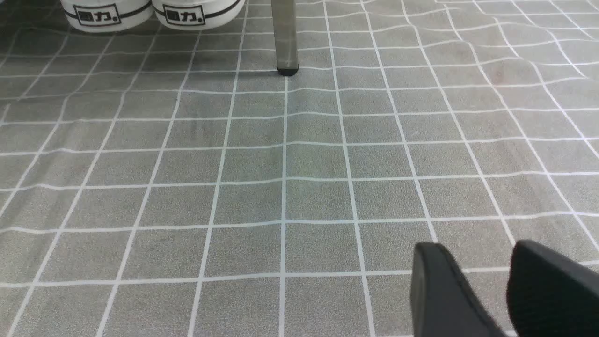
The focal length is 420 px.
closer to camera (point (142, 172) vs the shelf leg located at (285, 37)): Point (142, 172)
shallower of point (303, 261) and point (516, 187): Point (303, 261)
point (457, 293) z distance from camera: 8.8 cm
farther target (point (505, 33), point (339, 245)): Point (505, 33)
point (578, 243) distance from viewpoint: 26.4 cm
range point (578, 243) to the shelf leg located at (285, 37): 27.6 cm
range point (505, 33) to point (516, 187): 23.5 cm
